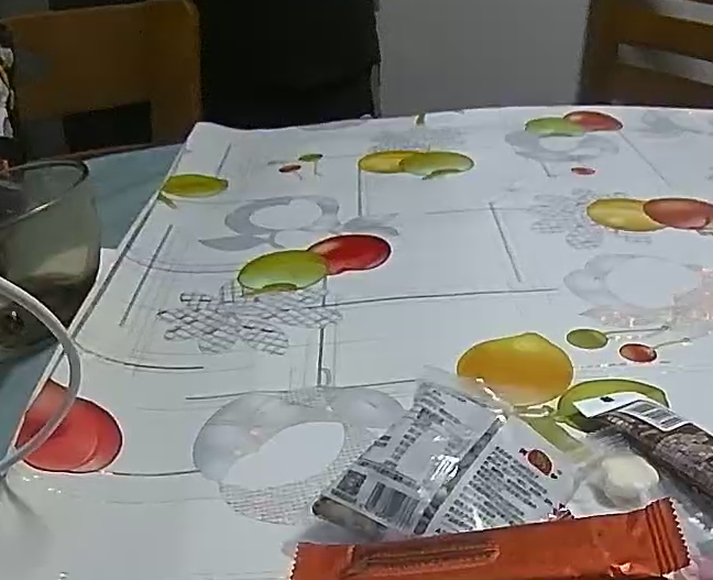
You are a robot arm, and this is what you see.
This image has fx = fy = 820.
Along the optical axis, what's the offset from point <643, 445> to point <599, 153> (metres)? approx. 0.341 metres
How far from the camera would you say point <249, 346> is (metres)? approx. 0.412 metres
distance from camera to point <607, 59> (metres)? approx. 1.524 metres
